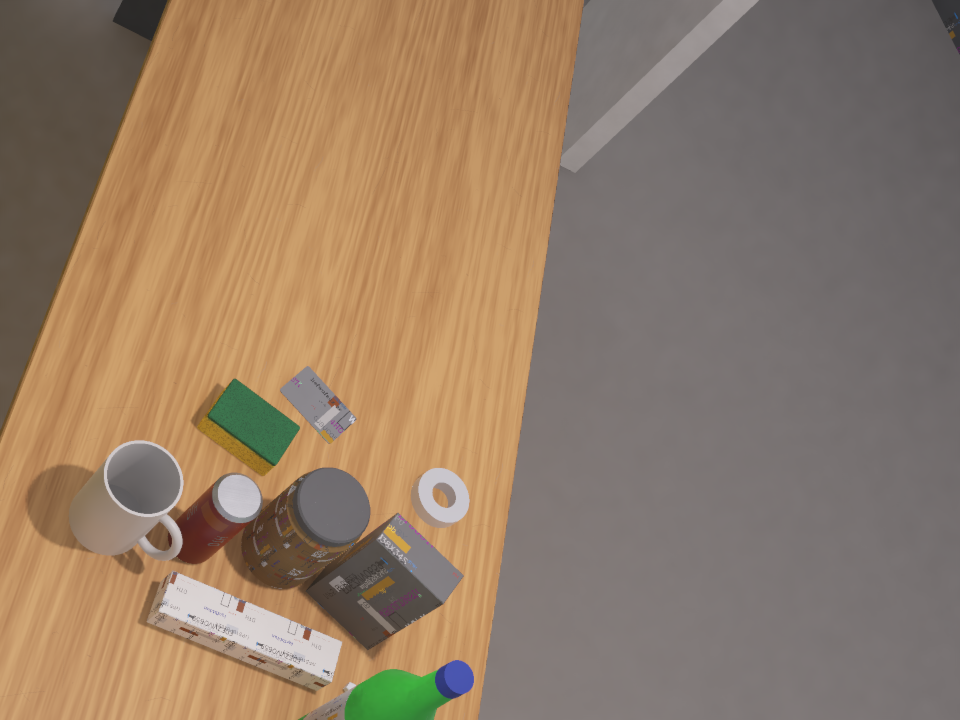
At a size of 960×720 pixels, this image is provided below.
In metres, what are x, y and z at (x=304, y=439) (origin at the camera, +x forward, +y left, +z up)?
(1.638, 0.201, -0.091)

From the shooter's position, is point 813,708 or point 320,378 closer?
point 320,378

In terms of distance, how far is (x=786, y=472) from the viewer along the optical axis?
3.168 meters

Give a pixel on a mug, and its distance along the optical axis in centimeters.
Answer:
(137, 489), 148.1 centimeters

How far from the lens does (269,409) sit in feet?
5.206

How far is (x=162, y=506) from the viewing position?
4.722 ft

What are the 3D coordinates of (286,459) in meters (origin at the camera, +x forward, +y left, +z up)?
(1.614, 0.218, -0.112)

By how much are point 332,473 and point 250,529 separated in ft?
0.411

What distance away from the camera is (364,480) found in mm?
1656

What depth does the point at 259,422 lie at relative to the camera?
1573mm

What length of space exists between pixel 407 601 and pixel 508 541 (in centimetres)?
123.5

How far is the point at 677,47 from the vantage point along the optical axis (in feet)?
9.458

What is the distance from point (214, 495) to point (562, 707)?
53.34 inches

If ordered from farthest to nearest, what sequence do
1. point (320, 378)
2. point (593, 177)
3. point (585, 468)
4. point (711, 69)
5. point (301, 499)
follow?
point (711, 69) → point (593, 177) → point (585, 468) → point (320, 378) → point (301, 499)

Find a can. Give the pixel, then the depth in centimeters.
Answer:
(217, 517), 140.2 centimeters

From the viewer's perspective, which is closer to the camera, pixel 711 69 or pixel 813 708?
pixel 813 708

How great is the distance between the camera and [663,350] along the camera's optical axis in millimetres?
3134

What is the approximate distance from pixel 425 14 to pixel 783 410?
1546 millimetres

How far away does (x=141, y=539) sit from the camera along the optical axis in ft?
4.748
